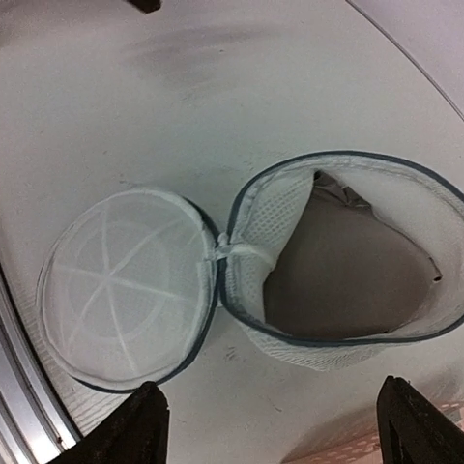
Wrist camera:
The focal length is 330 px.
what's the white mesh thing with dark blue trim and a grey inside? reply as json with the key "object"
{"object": "mesh laundry bag"}
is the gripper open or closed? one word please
open
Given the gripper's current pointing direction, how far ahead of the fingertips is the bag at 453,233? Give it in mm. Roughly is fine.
131 millimeters.
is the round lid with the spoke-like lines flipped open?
yes, it's open
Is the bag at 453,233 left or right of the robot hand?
Right.
